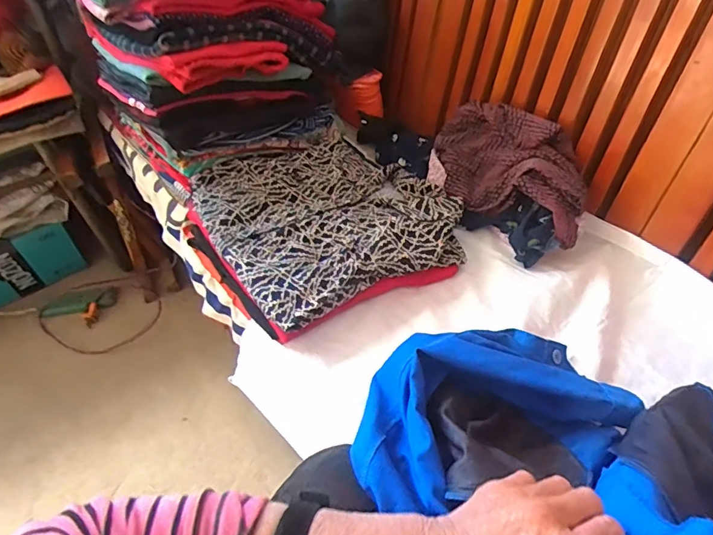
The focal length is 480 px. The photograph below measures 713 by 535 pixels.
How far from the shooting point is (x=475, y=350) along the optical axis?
1.556ft

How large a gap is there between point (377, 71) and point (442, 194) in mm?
363

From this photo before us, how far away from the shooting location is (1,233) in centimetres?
108.1

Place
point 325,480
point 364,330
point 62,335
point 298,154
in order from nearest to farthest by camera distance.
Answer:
point 325,480 < point 364,330 < point 298,154 < point 62,335

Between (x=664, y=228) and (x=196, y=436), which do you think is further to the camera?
(x=196, y=436)

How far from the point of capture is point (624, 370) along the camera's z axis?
56.8cm

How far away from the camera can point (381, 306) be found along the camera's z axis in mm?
619

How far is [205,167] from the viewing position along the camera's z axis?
2.486 feet

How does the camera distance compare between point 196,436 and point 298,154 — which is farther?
point 196,436

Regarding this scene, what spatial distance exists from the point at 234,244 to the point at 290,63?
11.75 inches

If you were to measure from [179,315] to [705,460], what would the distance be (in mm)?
954

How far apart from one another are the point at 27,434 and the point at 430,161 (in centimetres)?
99.6

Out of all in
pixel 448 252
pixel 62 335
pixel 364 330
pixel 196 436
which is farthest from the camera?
pixel 62 335

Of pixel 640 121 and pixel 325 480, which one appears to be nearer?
pixel 325 480

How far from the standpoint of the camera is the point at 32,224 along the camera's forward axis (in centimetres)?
111.1

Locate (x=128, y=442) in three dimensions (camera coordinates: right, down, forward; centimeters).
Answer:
(-44.7, 34.3, 94.6)

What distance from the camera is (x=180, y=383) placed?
1004mm

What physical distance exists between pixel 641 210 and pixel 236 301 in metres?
0.572

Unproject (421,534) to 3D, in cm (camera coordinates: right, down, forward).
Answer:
(4.0, 16.4, 29.4)

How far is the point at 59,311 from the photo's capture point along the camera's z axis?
3.668ft

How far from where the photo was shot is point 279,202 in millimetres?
714

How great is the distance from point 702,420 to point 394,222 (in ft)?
1.318

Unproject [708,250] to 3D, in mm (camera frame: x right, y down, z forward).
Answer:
(449, -21, 606)
